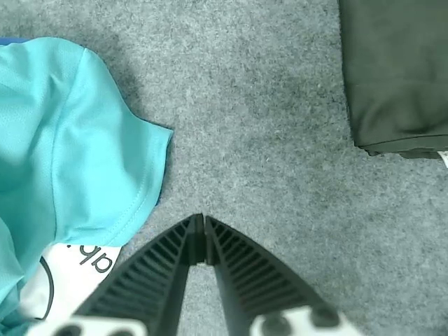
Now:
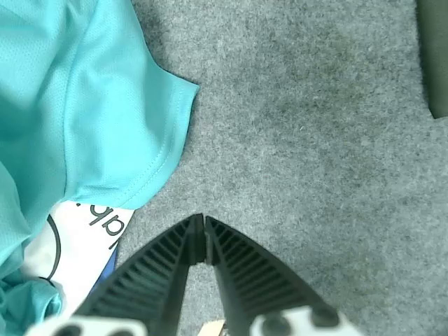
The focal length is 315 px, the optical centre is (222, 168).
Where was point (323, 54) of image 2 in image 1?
[279, 94]
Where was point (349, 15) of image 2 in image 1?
[297, 59]
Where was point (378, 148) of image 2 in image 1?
[339, 171]
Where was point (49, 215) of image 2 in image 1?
[41, 258]
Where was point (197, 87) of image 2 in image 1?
[171, 132]
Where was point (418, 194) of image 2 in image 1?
[381, 211]
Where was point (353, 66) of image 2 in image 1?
[306, 101]
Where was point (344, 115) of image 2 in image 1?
[304, 144]
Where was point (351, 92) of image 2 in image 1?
[307, 123]
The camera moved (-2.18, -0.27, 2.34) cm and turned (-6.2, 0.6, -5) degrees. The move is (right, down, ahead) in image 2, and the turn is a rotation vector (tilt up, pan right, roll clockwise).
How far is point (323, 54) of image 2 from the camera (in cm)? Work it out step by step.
In image 1: (279, 94)
Lens distortion: small
With the camera's turn undone = (279, 94) rotated by (6.2, -0.6, 5) degrees = (285, 63)
Shift in x = 285 − 323 = -38 px
Pixels from centre = 285 − 222 = 63 px
Depth = (focal length × move right − pixels from centre × move ahead) ÷ shift = (315 × (-2.18) − 63 × 2.34) ÷ (-38) = (-686.7 − 147.42) ÷ (-38) = -834.12 ÷ (-38) = 22.0 cm
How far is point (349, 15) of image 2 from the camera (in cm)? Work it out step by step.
In image 1: (297, 59)
Lens distortion: small
With the camera's turn undone = (297, 59) rotated by (6.2, -0.6, 5) degrees = (308, 27)
Shift in x = 308 − 349 = -41 px
Pixels from centre = 308 − 222 = 86 px
Depth = (focal length × move right − pixels from centre × move ahead) ÷ shift = (315 × (-2.18) − 86 × 2.34) ÷ (-41) = (-686.7 − 201.24) ÷ (-41) = -887.94 ÷ (-41) = 21.7 cm
